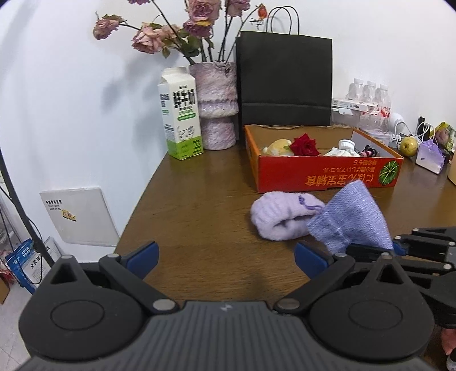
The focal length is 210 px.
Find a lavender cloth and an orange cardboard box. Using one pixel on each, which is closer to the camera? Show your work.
Lavender cloth: pixel (281, 215), depth ≈ 25.4 cm
Orange cardboard box: pixel (287, 173), depth ≈ 35.1 cm
Depths: 25.4 < 35.1
Closer to the camera: lavender cloth
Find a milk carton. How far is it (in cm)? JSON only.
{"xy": [176, 86], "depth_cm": 44.7}
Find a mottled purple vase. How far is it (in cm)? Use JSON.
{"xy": [216, 78], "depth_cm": 47.2}
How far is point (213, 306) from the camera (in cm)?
5.9
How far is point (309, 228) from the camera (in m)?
0.210
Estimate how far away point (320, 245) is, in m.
0.250
